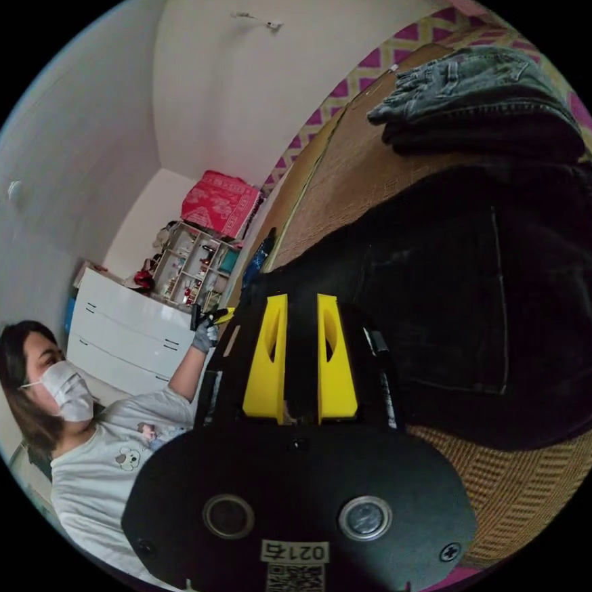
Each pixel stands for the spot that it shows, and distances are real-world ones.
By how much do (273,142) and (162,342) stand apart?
3721 mm

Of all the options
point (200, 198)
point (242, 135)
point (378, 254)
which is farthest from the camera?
point (200, 198)

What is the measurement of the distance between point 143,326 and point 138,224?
2235mm

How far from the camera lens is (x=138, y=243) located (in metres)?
3.102

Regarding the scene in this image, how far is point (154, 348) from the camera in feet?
8.835

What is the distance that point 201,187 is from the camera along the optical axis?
10.592 feet

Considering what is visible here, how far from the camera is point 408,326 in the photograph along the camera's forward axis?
24.7cm

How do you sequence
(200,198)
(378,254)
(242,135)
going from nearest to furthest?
(378,254), (242,135), (200,198)

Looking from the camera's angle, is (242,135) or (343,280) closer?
(343,280)

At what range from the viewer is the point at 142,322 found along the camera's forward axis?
260.7cm

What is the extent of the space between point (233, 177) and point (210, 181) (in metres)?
0.469

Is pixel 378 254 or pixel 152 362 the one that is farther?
pixel 152 362

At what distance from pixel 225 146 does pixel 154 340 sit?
3583 mm

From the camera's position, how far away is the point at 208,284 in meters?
3.710

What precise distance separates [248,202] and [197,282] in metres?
1.894

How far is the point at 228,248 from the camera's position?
149.32 inches

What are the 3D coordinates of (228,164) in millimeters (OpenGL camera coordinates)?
(-1301, 2537, -3041)

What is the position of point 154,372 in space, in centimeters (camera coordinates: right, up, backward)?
(-251.8, -135.6, -267.4)

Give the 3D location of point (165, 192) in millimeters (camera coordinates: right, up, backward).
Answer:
(-2938, 2340, -3328)

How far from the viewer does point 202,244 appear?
3.627 metres

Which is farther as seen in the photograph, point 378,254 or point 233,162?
point 233,162

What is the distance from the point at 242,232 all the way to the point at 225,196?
0.843 m

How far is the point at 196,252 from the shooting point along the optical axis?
3607 mm
